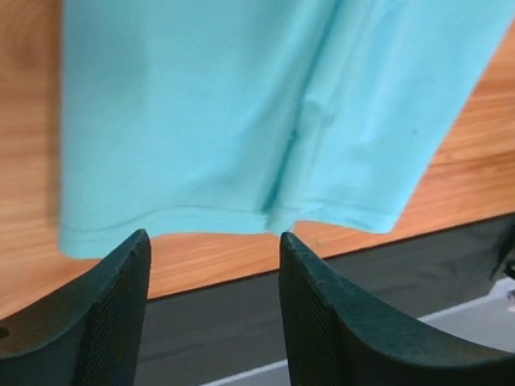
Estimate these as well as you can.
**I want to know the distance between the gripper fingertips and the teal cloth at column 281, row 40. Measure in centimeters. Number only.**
9.9

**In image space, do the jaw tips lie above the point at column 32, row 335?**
yes

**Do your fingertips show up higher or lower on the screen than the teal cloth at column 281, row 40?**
lower

